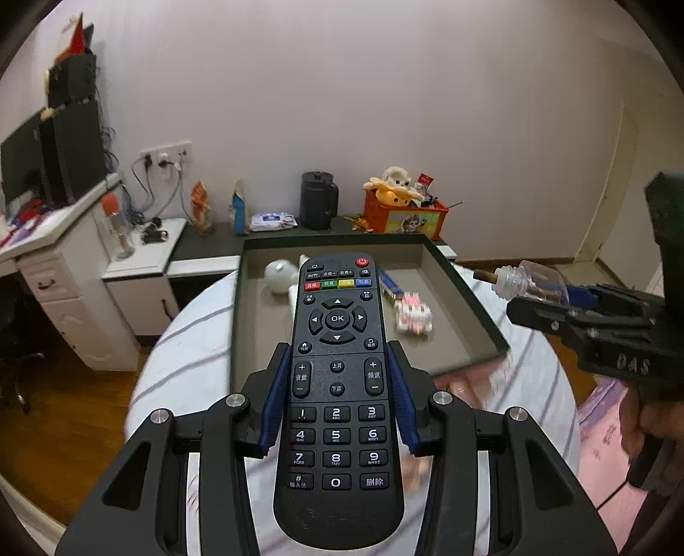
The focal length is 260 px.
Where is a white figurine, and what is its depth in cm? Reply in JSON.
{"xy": [281, 273], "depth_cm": 31.5}
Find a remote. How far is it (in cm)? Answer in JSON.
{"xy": [338, 497], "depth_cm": 6.4}
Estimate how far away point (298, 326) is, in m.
0.120
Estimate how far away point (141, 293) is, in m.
0.807
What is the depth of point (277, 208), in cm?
115.1
